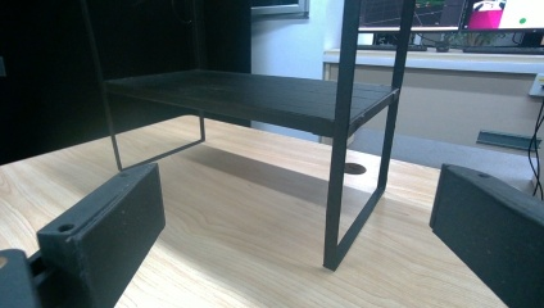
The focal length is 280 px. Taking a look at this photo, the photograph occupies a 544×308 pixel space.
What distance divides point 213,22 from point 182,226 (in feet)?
5.105

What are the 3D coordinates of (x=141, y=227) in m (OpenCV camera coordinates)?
(-0.037, 0.021, 0.079)

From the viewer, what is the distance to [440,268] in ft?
1.116

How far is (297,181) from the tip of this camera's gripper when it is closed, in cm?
44.7

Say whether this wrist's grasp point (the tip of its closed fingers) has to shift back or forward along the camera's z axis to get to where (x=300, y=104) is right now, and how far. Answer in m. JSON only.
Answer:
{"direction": "forward", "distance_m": 0.238}

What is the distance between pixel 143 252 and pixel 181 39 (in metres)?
1.754

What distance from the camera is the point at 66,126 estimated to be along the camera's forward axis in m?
1.217

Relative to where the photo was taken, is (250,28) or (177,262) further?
(250,28)

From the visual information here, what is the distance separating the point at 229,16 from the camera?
5.524ft

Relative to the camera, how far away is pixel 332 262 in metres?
0.334

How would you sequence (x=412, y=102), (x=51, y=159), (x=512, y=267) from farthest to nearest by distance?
1. (x=412, y=102)
2. (x=51, y=159)
3. (x=512, y=267)

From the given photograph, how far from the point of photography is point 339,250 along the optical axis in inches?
14.05

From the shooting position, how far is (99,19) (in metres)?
1.263

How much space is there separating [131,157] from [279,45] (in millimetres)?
1364

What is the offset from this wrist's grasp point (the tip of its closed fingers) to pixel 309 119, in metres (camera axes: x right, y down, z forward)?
(0.032, -0.043, 0.190)

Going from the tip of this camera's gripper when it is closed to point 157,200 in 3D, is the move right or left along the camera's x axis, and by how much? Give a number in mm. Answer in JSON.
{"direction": "left", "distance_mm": 45}

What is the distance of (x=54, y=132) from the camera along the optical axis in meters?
1.188

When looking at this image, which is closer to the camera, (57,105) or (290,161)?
(290,161)

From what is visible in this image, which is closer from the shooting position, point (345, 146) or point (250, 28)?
point (345, 146)

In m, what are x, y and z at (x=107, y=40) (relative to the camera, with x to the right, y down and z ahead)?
(-0.774, -0.534, 1.304)

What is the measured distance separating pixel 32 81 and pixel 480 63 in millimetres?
1971

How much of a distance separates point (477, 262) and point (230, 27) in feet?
6.065

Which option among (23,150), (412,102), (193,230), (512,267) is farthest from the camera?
(412,102)

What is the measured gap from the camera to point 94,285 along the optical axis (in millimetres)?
60

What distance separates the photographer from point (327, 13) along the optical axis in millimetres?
1563

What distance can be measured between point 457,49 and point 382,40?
1.435 ft

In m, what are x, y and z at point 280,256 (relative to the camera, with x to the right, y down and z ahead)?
(0.011, 0.131, 0.357)
